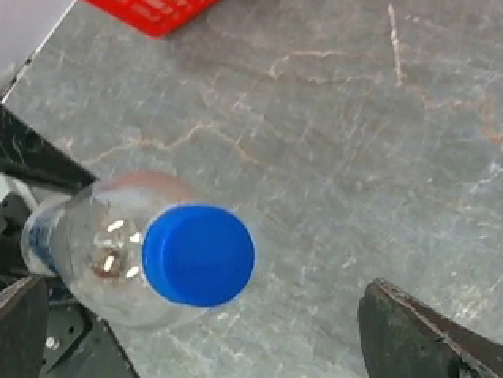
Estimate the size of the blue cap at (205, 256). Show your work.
Actual size ≈ 3.2 cm
Endpoints: (143, 256), (253, 256)
Size in pixels = 253 - 143 = 110 px
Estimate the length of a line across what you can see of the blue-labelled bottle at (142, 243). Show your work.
Actual size ≈ 5.9 cm
Endpoints: (96, 314), (183, 183)
Size in pixels = sqrt((183 - 96)^2 + (314 - 183)^2) = 157 px
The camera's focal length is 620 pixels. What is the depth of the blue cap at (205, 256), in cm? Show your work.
Distance = focal length * actual size / size in pixels = 620 * 3.2 / 110 = 18.0 cm
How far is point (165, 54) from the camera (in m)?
0.577
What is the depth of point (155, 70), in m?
0.579
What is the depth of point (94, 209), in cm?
23.2
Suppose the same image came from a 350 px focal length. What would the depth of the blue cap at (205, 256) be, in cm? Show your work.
Distance = focal length * actual size / size in pixels = 350 * 3.2 / 110 = 10.2 cm
